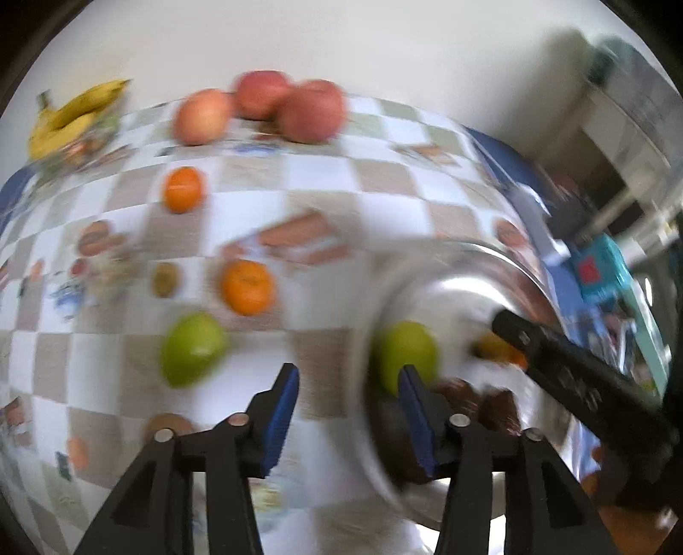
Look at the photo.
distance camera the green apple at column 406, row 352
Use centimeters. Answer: 15.4 cm.
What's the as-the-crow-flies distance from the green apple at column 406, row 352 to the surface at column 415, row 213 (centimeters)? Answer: 14.5 cm.
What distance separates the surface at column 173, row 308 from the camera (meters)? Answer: 0.164 m.
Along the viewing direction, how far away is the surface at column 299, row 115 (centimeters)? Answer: 21.7 cm.
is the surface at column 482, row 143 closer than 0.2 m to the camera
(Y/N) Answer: N.
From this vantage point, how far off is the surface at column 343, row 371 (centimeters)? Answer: 17.5 cm.
